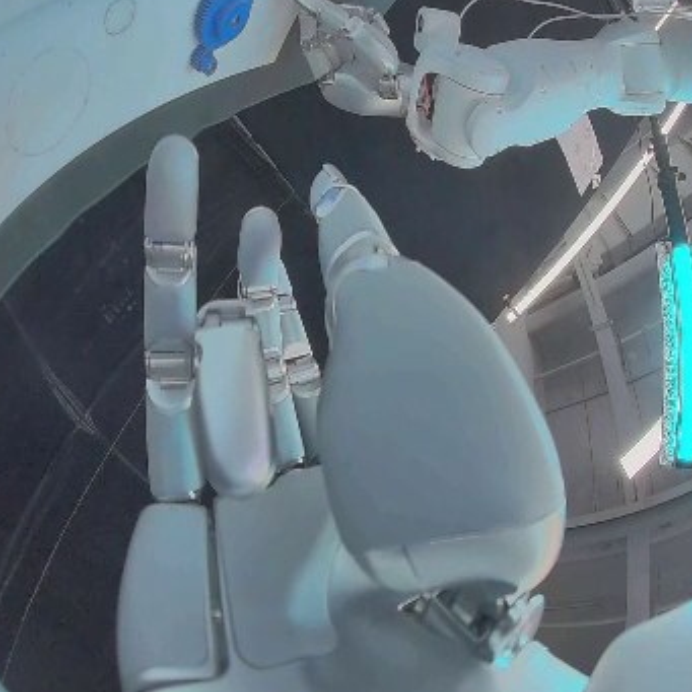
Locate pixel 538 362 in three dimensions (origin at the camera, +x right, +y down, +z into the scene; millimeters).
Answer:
(2232, 215, 2726)

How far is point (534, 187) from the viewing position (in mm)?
891

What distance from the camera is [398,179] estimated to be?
3.085 ft

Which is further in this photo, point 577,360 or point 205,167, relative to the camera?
point 577,360

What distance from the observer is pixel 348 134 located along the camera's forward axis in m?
0.88

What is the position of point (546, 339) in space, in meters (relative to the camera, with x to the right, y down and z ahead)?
(2.376, 0.011, 2.733)

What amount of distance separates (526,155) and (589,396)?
2.50 metres

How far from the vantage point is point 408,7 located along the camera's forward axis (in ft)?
1.56

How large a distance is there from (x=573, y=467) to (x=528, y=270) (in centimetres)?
220.9

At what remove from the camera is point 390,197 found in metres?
0.97

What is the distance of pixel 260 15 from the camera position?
0.20 meters

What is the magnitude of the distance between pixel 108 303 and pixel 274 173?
2.251 feet

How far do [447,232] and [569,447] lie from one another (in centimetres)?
258.5

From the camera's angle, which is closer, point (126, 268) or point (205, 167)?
point (126, 268)

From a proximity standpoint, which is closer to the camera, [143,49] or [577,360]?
[143,49]

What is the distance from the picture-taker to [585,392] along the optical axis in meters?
2.23

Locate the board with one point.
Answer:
(1, 116)

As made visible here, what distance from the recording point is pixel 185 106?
218 millimetres
